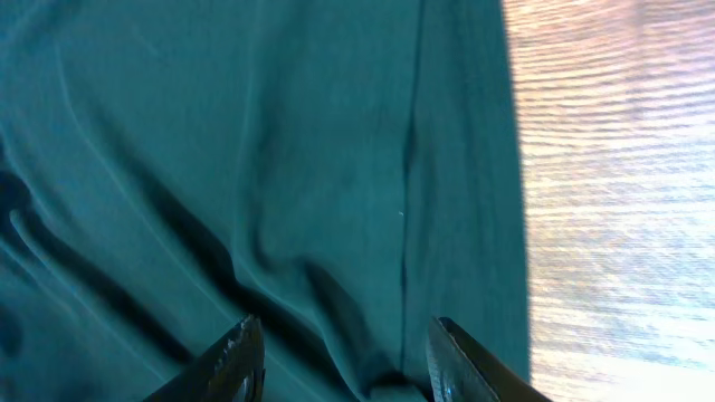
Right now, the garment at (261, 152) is 149 mm from the gripper tips.
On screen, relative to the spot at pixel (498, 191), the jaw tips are lower.
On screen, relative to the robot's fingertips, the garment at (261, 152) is higher.
